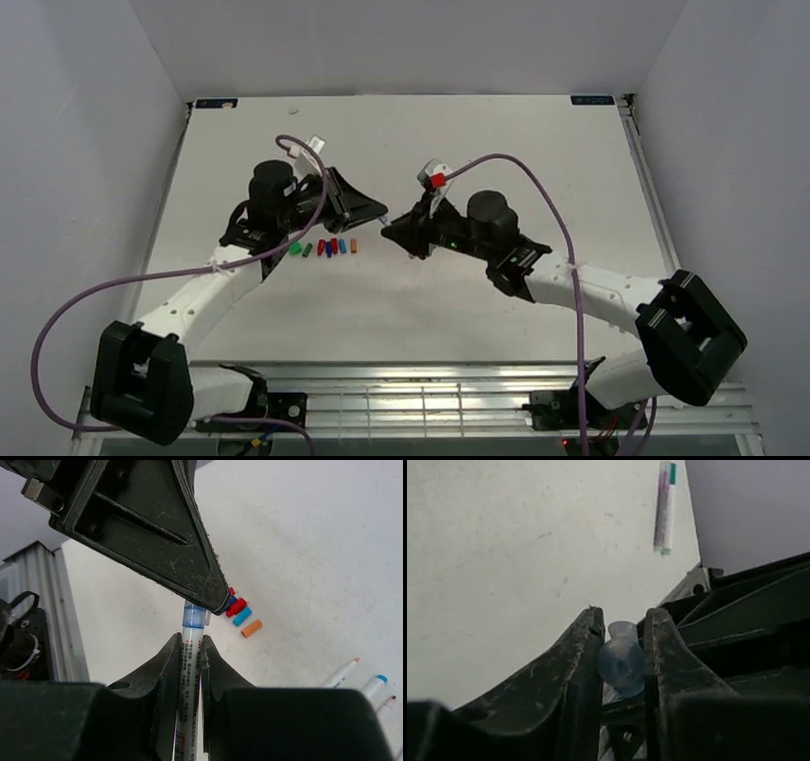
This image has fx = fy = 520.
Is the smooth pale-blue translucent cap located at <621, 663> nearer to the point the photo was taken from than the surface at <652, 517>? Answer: Yes.
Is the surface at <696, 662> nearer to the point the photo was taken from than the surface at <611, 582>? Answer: Yes.
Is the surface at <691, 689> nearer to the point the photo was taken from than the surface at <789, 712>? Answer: No.
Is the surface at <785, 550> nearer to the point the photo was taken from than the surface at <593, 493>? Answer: No.
